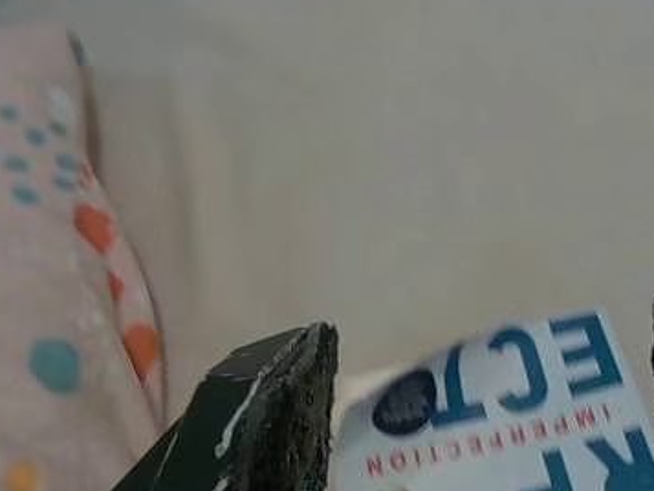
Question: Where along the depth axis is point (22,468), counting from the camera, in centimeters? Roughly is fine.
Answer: about 30 cm

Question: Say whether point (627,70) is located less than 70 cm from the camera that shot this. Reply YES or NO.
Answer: YES

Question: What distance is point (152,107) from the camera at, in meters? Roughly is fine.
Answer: about 0.58 m

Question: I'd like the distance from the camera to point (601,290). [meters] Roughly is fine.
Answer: about 0.35 m

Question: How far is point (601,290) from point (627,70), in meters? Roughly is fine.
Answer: about 0.15 m

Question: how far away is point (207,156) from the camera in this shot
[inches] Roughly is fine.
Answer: about 21 in

